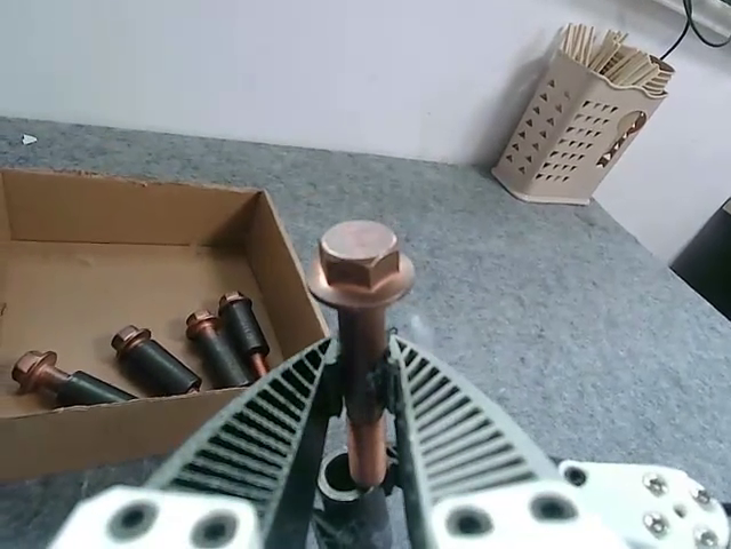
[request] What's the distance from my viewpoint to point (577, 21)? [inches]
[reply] Somewhere near 22.5 in.
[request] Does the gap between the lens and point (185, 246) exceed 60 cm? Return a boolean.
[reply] False
